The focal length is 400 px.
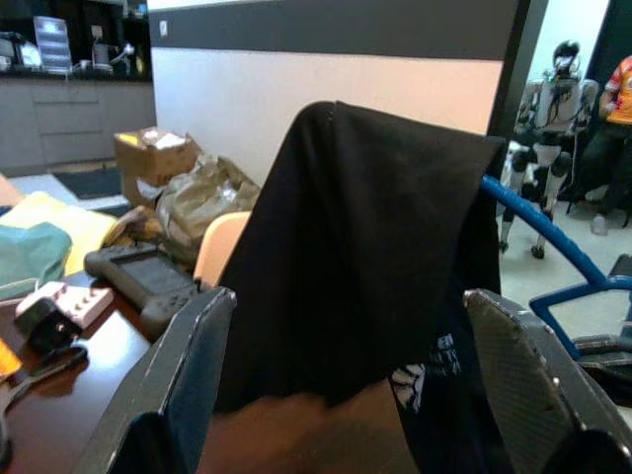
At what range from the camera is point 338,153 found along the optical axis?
0.712 ft

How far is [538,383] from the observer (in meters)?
0.07

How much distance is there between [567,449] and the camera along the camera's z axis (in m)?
0.07

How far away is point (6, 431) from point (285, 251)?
324mm

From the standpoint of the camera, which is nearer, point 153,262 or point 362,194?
point 362,194

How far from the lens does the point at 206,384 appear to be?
84 mm

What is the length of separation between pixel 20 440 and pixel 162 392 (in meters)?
0.39

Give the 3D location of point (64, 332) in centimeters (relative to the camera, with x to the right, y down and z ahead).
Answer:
(-28.3, 10.7, 43.9)

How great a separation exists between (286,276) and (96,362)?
31.7 centimetres

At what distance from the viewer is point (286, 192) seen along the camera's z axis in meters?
0.23

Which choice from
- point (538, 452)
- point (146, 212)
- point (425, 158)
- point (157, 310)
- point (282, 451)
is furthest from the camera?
point (146, 212)

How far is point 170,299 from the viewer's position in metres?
0.49

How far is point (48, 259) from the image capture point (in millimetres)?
959

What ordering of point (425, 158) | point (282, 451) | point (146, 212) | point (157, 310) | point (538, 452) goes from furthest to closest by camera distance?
1. point (146, 212)
2. point (157, 310)
3. point (282, 451)
4. point (425, 158)
5. point (538, 452)

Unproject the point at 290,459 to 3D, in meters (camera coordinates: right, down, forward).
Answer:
(-0.024, 0.184, 0.327)

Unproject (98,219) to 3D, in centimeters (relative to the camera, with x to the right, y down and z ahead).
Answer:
(-63.9, -4.6, 114.7)

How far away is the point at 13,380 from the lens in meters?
0.40

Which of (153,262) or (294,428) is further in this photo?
(153,262)

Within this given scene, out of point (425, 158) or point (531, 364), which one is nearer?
point (531, 364)

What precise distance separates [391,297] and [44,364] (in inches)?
16.06

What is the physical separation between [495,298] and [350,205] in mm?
125

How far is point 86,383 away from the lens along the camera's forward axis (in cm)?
40.9

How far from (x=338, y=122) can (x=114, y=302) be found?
0.45 meters
